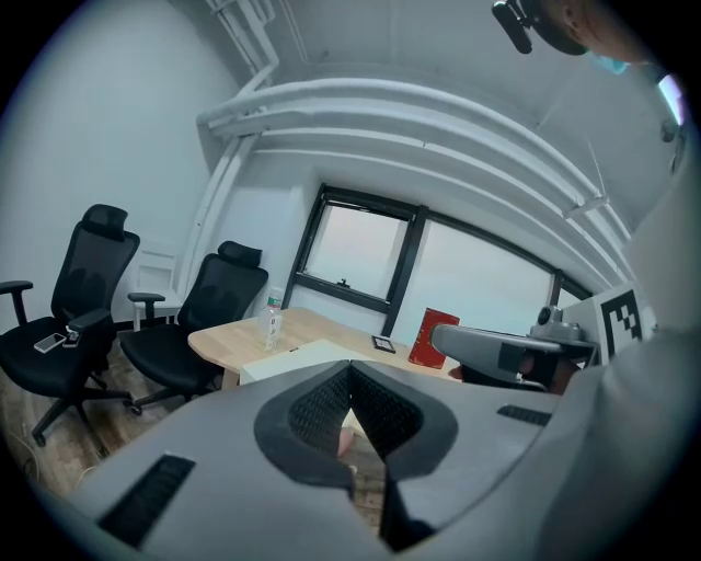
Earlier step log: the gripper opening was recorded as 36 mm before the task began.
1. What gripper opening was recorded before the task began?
The recorded gripper opening was 36 mm.
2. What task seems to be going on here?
Someone using hand-held grippers at a table
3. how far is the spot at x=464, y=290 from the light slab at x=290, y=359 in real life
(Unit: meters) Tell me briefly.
Close to 1.430 m.
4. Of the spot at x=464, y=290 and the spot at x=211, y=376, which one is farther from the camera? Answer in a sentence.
The more distant is the spot at x=464, y=290.
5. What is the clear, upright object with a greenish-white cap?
A plastic bottle
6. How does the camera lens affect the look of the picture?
The wide fisheye lens bends straight lines and leaves the corners dark.
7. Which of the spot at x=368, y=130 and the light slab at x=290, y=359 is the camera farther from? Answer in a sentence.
It would be the spot at x=368, y=130.
